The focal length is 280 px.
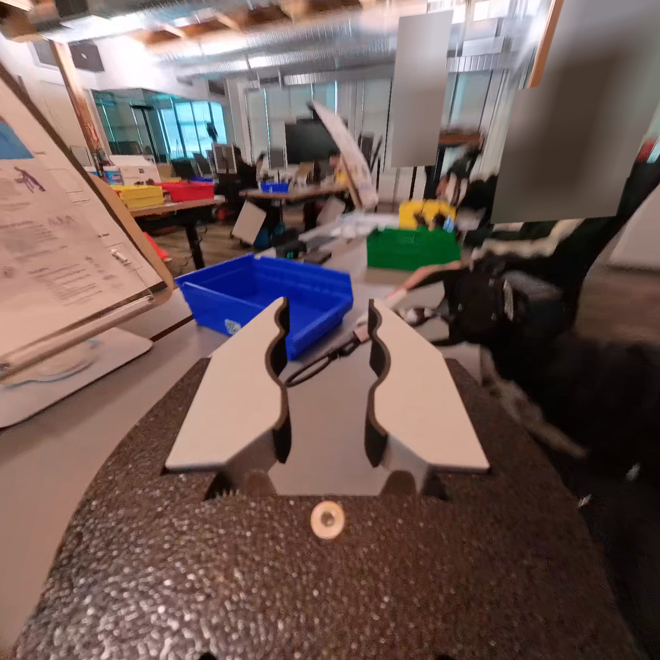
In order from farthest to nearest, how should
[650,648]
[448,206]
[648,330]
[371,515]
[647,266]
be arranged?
[647,266]
[648,330]
[448,206]
[650,648]
[371,515]

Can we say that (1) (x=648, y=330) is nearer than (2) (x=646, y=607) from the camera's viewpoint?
No

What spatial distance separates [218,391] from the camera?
0.267 ft

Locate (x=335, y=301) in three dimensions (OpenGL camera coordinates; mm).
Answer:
(12, 62, -603)

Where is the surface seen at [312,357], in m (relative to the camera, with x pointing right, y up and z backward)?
(-0.031, -0.049, -0.493)

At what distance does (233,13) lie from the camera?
4.80 m

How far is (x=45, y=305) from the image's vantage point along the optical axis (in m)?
0.36

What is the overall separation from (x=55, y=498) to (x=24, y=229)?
33.5 cm

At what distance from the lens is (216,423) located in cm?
7.2

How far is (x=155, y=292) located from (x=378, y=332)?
19.71 inches

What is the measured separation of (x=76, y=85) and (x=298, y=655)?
25.901 feet

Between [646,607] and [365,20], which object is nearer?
[646,607]

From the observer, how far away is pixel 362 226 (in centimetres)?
150.2

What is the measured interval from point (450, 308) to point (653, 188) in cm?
106.3

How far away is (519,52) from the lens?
14.263ft

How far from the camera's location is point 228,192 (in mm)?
3628

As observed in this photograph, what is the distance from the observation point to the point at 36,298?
13.91 inches

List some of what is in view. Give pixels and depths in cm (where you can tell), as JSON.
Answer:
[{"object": "paper stand", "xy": [53, 250], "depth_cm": 38.2}, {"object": "blue bin", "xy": [228, 296]}]
